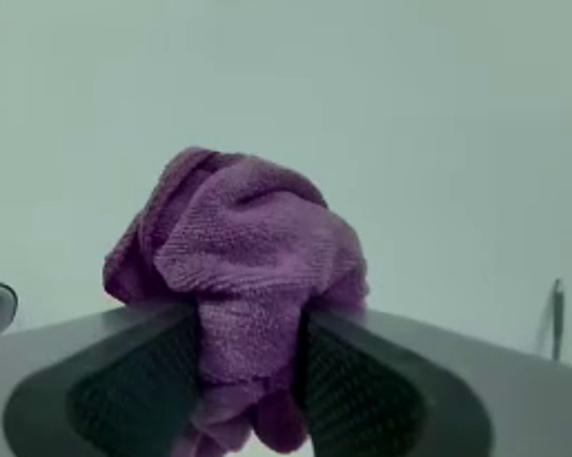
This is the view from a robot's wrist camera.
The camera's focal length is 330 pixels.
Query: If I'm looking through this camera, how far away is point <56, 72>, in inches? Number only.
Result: 37.0
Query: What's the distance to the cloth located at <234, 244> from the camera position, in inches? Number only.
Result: 4.3
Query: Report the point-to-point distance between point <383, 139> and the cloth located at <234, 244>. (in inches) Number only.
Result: 26.0
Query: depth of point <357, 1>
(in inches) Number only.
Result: 25.0
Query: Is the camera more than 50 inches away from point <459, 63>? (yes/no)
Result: no
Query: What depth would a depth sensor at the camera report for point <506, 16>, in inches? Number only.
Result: 21.9
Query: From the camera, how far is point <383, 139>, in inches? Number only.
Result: 27.6
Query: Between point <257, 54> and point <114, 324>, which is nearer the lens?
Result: point <114, 324>
